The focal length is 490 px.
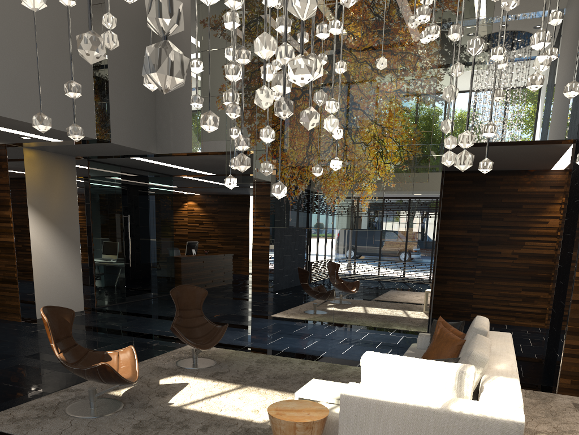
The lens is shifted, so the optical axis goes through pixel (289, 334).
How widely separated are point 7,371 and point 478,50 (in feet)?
18.9

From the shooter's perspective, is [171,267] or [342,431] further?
[171,267]

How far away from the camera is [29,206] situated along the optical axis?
8.04 m

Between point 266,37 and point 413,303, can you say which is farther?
point 413,303

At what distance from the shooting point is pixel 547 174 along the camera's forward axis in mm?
8553

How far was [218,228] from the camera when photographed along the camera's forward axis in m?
17.8

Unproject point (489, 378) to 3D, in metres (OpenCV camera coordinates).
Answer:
(1.36, 0.30, 3.32)

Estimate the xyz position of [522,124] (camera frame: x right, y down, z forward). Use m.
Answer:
(2.89, -2.60, 6.05)

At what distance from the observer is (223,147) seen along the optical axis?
301 inches

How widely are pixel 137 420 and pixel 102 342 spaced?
312cm

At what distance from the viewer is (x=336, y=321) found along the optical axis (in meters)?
7.46

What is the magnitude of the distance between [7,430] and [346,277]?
486 centimetres

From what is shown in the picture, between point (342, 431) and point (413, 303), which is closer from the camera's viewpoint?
point (342, 431)

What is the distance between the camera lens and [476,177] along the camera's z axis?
29.5 ft

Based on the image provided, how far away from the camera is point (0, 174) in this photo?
767cm

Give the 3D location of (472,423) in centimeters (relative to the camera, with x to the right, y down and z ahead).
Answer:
(101, 49, 270)

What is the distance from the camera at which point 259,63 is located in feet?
20.5

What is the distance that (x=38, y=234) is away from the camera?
8.25 metres

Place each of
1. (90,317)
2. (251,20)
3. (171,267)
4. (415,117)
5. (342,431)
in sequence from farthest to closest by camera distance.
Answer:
(171,267), (90,317), (251,20), (415,117), (342,431)

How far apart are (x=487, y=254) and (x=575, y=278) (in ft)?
14.4

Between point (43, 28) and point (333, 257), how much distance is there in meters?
4.67

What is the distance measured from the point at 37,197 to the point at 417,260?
247 inches

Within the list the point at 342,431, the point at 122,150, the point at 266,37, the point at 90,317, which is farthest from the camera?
the point at 90,317
